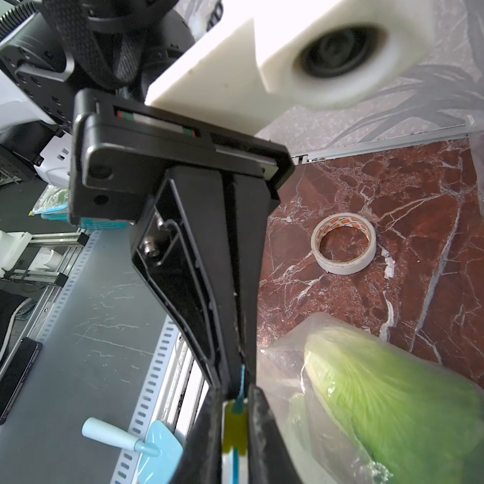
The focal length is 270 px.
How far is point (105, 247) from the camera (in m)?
0.722
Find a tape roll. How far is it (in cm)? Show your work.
Location: (346, 219)
Opposite edges: (343, 212), (343, 274)
Size in the image = 274 - 212 = 62 px
Real size: about 9.8 cm
Depth = focal length * real size / size in the image = 270 * 9.8 / 62 = 42.7 cm
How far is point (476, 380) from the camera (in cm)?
29.5
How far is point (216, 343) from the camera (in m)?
0.104
